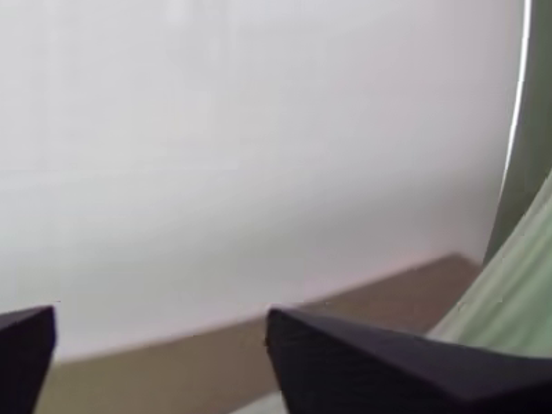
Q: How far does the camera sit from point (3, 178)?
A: approx. 427 mm
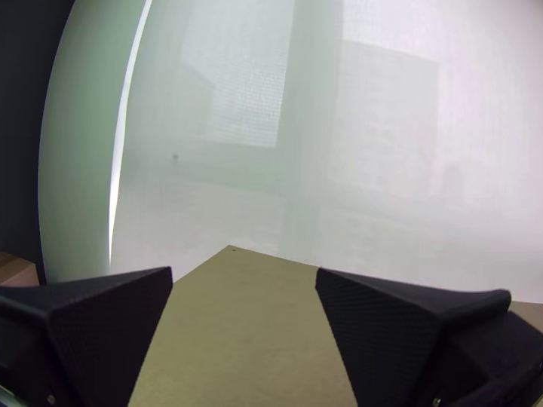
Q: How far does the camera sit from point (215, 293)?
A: approx. 380 mm
